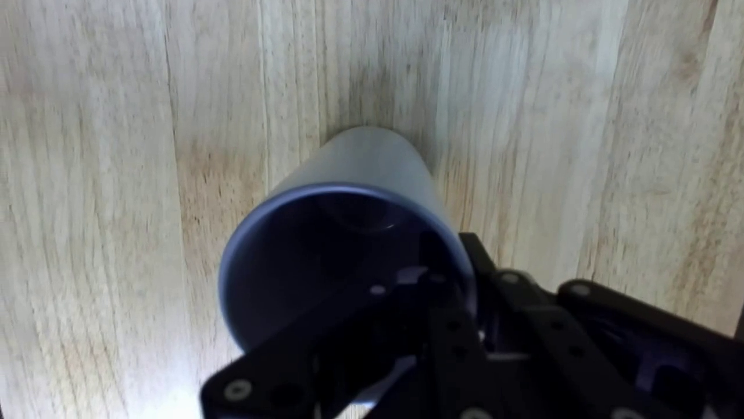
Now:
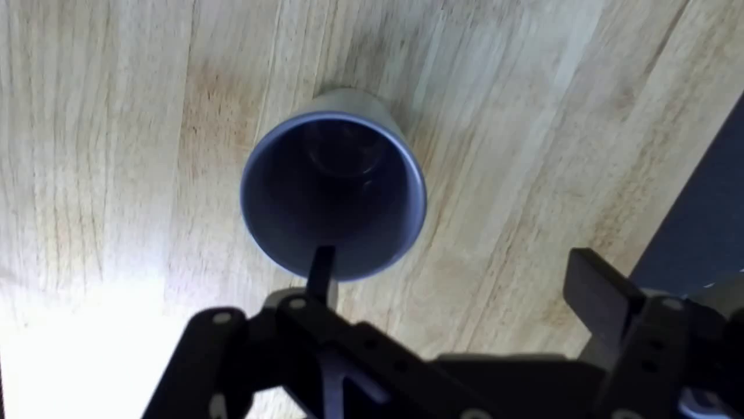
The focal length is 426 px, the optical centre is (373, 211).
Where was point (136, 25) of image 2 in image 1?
[113, 120]
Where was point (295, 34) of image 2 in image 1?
[286, 88]
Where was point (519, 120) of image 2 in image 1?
[567, 121]
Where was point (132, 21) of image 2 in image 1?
[107, 118]
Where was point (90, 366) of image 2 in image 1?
out of view
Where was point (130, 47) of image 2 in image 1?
[110, 146]
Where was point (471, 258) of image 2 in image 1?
hidden
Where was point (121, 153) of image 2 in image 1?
[122, 265]
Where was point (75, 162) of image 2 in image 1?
[74, 287]
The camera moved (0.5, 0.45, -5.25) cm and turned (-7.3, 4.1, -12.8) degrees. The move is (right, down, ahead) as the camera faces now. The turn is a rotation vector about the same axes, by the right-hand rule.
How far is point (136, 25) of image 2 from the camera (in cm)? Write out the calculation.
In image 1: (113, 120)
Lens distortion: small
With the camera's turn undone = (113, 120) rotated by (7.3, -4.1, 12.8) degrees = (92, -10)
Disparity in x = 92 - 136 = -44 px
Pixels from centre = 92 - 373 = -281 px
Depth = (focal length · move right - pixels from centre · move ahead) / disparity = (426 · 0.5 - (-281) · (-5.25)) / (-44) = (213 - 1475.25) / (-44) = -1262.25 / (-44) = 28.7 cm
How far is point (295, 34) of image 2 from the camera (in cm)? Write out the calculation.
In image 1: (286, 88)
Lens distortion: small
With the camera's turn undone = (286, 88) rotated by (7.3, -4.1, 12.8) degrees = (287, 3)
Disparity in y = 3 - 34 = -31 px
Pixels from centre = 3 - 211 = -208 px
Depth = (focal length · move down - pixels from centre · move ahead) / disparity = (426 · 0.45 - (-208) · (-5.25)) / (-31) = (191.7 - 1092) / (-31) = -900.3 / (-31) = 29.0 cm
